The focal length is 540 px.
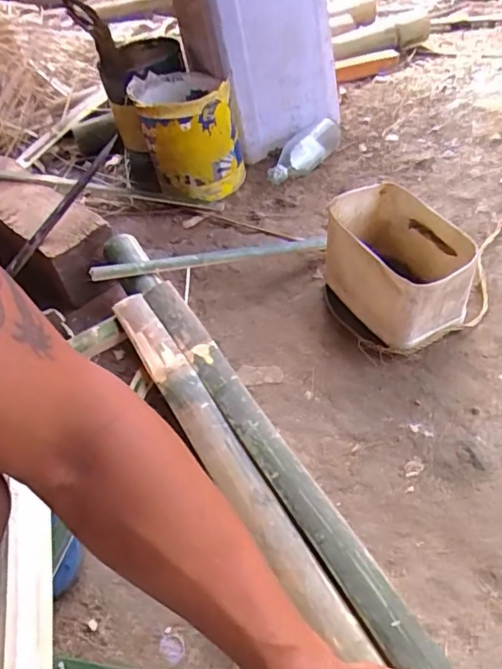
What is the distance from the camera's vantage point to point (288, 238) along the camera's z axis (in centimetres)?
82.3

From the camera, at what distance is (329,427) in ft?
1.96

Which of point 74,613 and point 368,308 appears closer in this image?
point 74,613

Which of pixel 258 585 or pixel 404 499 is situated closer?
pixel 258 585

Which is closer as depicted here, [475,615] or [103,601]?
[475,615]

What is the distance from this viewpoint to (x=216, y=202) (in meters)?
0.96

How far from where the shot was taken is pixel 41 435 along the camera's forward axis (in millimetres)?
251

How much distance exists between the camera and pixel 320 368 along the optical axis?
650mm

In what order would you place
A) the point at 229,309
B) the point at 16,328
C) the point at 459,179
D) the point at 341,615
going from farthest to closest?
1. the point at 459,179
2. the point at 229,309
3. the point at 341,615
4. the point at 16,328

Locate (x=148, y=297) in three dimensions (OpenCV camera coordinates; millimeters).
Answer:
(-126, -46, 660)

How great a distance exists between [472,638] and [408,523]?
0.346 feet

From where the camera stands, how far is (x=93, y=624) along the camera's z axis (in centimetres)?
51.1

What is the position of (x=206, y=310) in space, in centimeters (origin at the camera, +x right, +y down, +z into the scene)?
(-6.3, -3.4, 76.8)

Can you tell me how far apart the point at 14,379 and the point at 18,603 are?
12.89 inches

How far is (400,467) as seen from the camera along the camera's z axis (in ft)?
1.84

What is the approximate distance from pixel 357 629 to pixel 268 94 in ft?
2.89

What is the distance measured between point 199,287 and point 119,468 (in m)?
0.55

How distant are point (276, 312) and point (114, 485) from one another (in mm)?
469

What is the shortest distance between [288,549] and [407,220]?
43.6cm

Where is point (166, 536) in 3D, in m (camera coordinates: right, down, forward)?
(-0.047, 0.112, 0.297)

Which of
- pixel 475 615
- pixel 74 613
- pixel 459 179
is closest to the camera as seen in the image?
pixel 475 615

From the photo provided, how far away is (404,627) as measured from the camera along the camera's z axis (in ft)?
1.31

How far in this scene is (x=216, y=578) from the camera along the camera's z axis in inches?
12.20
